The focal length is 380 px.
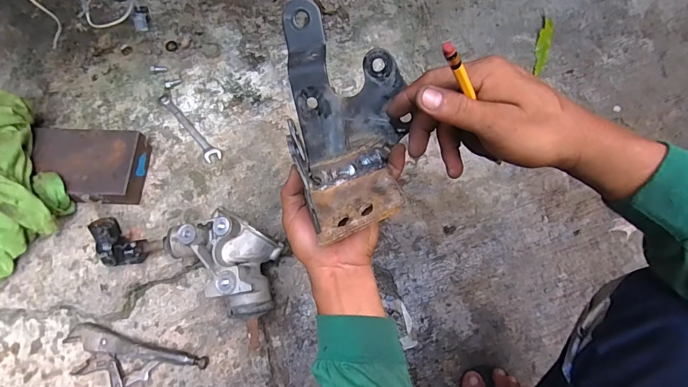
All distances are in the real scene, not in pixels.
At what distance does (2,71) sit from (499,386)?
1025 mm

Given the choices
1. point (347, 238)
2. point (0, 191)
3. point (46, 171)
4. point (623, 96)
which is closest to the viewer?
point (347, 238)

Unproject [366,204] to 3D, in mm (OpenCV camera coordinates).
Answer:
(21, 10, 354)

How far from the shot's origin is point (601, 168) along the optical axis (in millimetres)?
261

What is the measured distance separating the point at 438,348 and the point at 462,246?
164mm

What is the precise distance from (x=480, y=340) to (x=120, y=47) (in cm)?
83.1

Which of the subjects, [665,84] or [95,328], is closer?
[95,328]

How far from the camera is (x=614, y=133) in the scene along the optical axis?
10.06 inches

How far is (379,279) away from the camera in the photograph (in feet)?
2.066

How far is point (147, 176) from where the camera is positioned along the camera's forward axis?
0.641 m

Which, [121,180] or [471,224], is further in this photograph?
[471,224]

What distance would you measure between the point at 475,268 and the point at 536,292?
100 mm

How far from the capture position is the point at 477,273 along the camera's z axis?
2.075 ft

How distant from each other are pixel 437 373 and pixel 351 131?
1.376 feet

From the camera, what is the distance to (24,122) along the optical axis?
585mm

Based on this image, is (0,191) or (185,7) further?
(185,7)

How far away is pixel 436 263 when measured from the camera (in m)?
0.638

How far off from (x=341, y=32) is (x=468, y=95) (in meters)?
0.545

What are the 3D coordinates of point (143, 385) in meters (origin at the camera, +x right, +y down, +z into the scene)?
(-0.306, 0.294, 0.593)

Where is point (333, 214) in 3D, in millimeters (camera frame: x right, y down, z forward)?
(-11, 20, 365)

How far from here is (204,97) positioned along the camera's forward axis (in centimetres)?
69.4

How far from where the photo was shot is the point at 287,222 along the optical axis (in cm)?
38.4

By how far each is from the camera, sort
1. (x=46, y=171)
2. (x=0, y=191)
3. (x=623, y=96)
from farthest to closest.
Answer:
(x=623, y=96) > (x=46, y=171) > (x=0, y=191)
